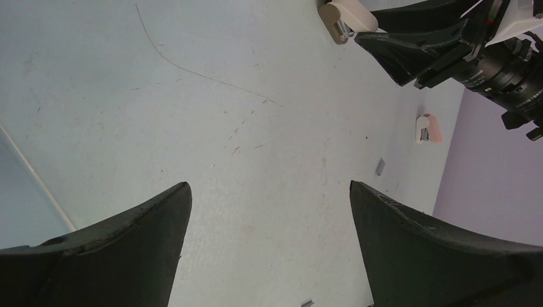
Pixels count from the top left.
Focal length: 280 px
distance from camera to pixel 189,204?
Roughly 145mm.
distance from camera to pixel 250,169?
Roughly 292mm.
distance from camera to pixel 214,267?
Roughly 281mm.
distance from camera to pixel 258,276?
Roughly 330mm.
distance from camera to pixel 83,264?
Roughly 64mm.
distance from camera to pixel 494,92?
Roughly 282mm.
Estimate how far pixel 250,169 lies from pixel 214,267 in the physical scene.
Roughly 106mm.
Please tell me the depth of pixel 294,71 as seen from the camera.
Roughly 310mm.
